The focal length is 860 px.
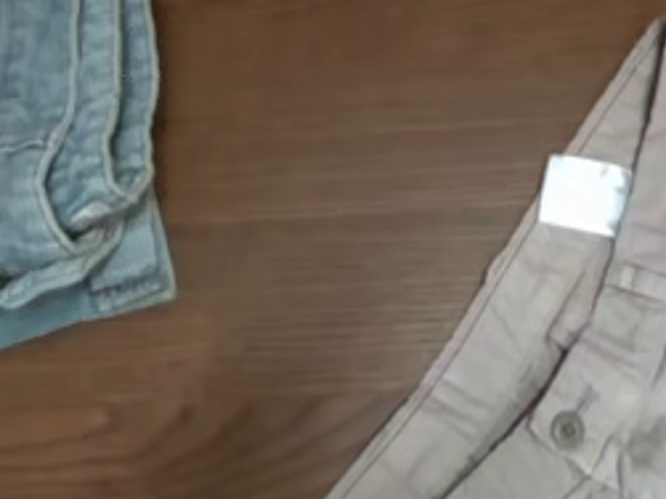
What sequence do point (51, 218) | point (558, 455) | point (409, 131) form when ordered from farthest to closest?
point (409, 131), point (558, 455), point (51, 218)

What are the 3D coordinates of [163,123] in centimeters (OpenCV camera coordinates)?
(-8.6, -6.4, 46.4)

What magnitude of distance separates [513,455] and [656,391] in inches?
3.10

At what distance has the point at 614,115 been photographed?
0.448 meters

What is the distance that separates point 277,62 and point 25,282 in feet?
0.562

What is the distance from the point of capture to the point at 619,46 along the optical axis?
0.457 meters

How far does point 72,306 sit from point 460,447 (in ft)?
0.651

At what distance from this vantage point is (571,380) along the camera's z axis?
16.38 inches

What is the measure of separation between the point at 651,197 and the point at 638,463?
0.445ft

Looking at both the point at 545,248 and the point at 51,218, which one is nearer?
the point at 51,218

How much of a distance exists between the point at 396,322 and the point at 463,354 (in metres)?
0.037

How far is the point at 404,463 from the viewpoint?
1.358 feet

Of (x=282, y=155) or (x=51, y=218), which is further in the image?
(x=282, y=155)

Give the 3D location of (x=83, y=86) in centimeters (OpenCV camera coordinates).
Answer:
(-10.8, -7.1, 40.1)

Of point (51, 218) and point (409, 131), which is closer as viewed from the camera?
point (51, 218)

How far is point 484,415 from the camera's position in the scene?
417 mm

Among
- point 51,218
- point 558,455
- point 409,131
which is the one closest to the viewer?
point 51,218

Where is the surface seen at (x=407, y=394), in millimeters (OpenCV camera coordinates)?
(37, 72, 422)

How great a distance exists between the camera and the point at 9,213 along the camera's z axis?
0.381m

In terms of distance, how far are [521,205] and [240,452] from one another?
0.617 ft

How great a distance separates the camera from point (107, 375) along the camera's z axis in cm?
43.5

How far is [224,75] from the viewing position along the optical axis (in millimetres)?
468

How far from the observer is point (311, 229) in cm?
44.5
